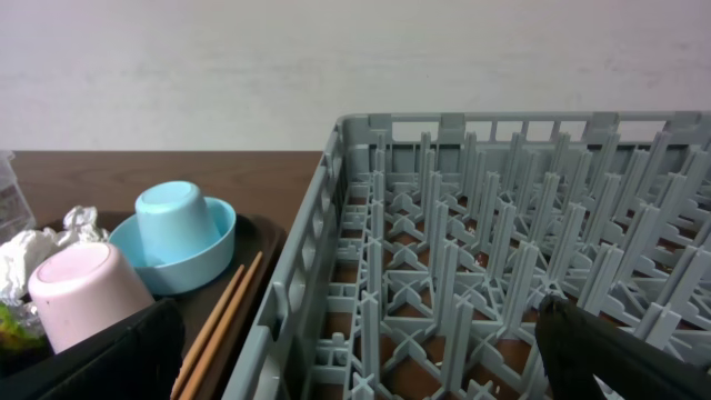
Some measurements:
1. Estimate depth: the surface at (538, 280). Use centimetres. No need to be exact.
33 cm
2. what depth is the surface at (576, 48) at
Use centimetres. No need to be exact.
49 cm
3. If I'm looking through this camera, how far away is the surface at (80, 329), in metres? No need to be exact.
0.24 m
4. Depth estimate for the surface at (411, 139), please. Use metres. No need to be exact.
0.48 m
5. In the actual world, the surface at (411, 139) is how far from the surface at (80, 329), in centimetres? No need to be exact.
39 cm
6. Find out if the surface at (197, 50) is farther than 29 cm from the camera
yes
